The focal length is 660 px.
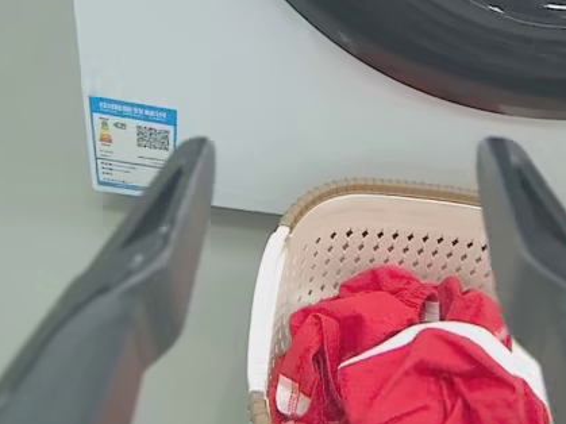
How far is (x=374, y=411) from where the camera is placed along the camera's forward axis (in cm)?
44.5

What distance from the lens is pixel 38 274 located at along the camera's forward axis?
1.924 ft

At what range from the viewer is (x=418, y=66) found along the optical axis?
1.472ft

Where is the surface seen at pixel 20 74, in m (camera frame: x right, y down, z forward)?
(-0.282, -0.149, 0.728)

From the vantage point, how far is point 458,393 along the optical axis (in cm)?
46.6

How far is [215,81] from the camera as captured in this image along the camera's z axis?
0.520 metres

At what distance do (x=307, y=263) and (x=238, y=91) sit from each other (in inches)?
5.80

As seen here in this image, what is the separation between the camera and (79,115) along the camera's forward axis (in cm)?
70.5

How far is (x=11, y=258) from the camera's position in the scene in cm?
59.1

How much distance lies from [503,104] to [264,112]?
0.623 ft

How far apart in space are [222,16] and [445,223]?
239 millimetres

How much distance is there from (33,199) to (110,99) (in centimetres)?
14.8

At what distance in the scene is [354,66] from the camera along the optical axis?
0.493 metres

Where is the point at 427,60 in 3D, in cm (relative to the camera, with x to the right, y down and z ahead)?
(10.0, -10.5, 44.3)

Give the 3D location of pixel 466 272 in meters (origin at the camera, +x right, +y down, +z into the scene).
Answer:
(0.158, 0.052, 0.563)

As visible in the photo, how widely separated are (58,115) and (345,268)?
352 mm

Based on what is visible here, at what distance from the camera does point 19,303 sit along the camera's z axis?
1.861 ft

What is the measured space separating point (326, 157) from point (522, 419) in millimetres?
254
